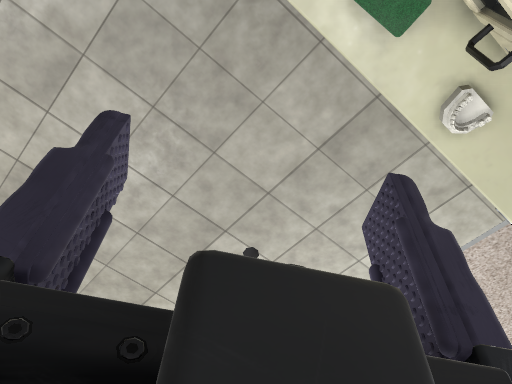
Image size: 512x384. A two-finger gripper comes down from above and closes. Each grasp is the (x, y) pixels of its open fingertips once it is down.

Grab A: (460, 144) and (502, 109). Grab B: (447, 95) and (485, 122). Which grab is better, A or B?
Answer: B

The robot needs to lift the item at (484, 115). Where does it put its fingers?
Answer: [[439, 129], [487, 93]]

